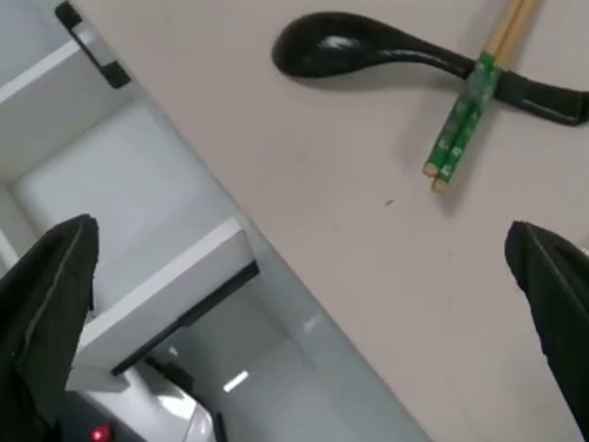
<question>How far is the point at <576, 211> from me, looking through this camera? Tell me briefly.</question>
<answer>In this image, the depth of the point at <576, 211> is roughly 31.0 cm.</answer>
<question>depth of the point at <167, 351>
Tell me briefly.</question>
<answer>The point at <167, 351> is at a depth of 102.3 cm.</answer>
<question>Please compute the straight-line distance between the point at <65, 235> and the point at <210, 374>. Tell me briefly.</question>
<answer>Between the point at <65, 235> and the point at <210, 374>, the distance is 96.1 cm.</answer>
